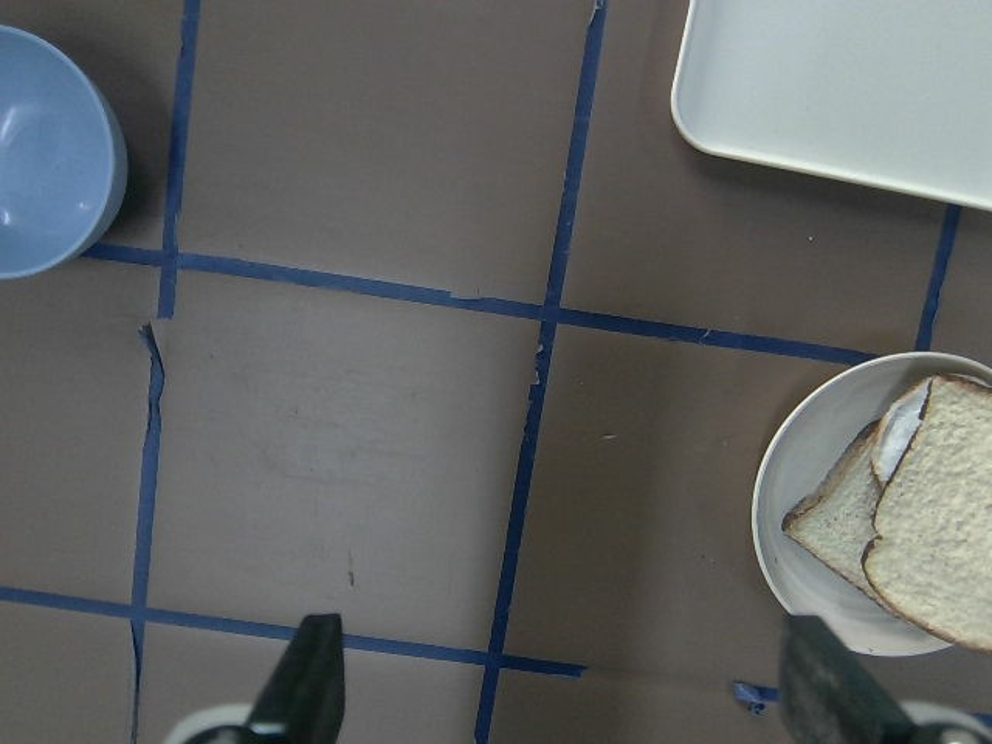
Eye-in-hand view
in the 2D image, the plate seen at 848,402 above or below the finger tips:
above
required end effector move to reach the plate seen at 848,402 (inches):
right: 8.2; up: 0.2; forward: 12.0
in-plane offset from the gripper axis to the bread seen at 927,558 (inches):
right: 10.2; down: 3.7
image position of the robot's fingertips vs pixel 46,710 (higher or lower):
higher
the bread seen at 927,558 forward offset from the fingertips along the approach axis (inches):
11.5
